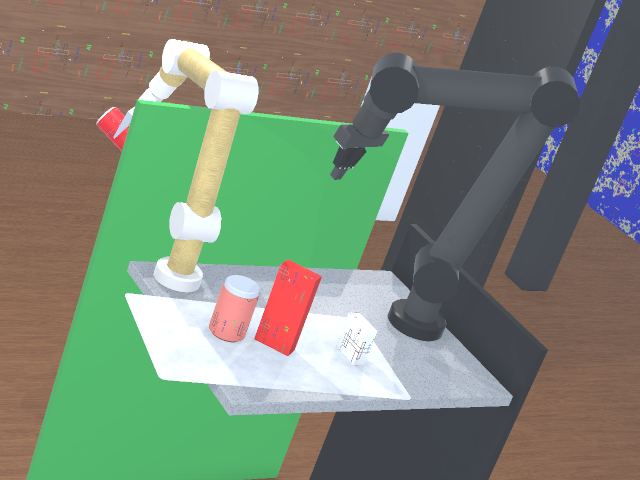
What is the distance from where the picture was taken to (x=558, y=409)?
15.831 feet

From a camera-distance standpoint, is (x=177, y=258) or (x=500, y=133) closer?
(x=177, y=258)

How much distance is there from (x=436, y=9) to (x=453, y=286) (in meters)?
3.59

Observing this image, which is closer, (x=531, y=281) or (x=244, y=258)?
(x=244, y=258)

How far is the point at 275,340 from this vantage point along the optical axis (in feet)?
9.54

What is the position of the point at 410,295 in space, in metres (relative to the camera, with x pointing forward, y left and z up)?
(3.195, -0.210, -0.129)

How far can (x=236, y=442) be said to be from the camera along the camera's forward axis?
147.15 inches

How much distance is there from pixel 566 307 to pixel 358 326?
285.7 cm

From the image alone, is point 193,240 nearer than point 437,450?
Yes

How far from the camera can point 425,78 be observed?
9.637ft

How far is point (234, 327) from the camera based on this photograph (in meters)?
2.86

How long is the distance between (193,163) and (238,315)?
19.33 inches

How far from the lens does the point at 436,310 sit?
125.59 inches

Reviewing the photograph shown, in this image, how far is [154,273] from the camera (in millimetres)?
3026

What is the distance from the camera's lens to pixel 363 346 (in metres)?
2.95

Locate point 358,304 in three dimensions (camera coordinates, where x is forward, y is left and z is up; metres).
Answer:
(3.243, -0.091, -0.152)

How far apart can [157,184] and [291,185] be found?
0.36 meters
